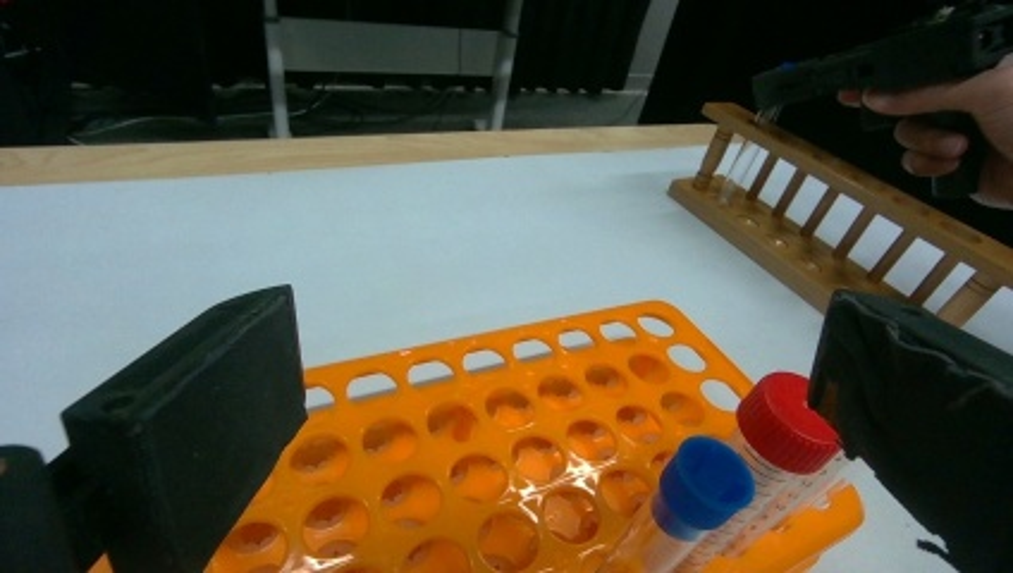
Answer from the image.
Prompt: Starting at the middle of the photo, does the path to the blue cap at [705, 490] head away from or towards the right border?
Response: towards

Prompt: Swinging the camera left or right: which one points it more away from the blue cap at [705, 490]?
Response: left

